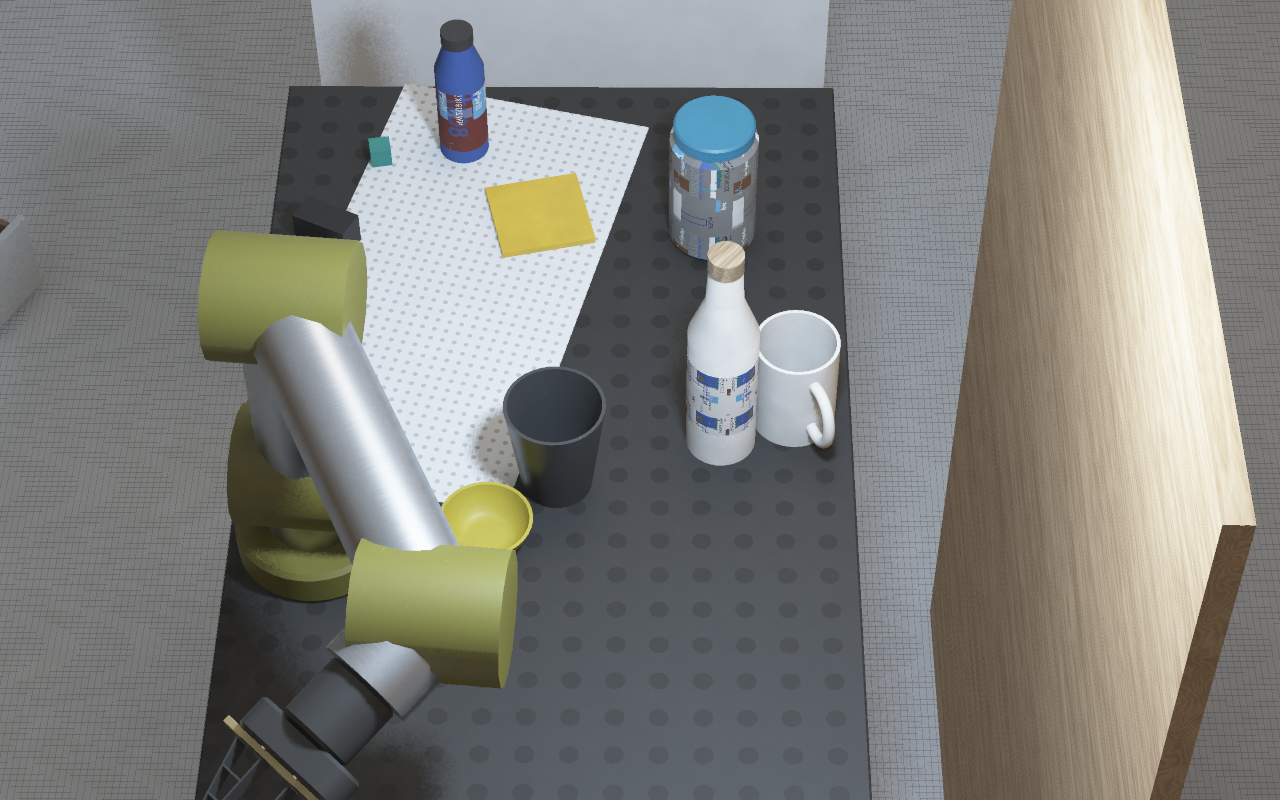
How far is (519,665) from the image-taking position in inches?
86.47

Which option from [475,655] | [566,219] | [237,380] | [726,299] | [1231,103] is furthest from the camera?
[1231,103]

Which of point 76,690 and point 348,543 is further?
point 76,690

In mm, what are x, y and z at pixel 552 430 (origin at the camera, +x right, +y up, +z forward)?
(-74, -26, 2315)

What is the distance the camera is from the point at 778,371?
2273mm

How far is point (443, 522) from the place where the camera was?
1962 millimetres

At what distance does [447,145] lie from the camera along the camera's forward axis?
2.554m

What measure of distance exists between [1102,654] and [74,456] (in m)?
1.797

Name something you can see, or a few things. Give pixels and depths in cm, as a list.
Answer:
- cup (555, 433): 231.8 cm
- block (380, 151): 254.8 cm

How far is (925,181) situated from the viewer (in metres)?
3.781

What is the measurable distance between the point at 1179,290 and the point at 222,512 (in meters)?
1.899

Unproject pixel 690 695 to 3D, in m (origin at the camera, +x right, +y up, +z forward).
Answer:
(0.040, -0.236, 2.177)

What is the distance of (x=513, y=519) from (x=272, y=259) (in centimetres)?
36.9

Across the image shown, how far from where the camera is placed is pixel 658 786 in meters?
2.122

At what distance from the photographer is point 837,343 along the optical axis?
7.521 feet

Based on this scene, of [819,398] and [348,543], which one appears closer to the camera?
[348,543]

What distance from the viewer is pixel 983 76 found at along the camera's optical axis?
12.853 feet

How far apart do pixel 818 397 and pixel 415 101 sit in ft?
1.901
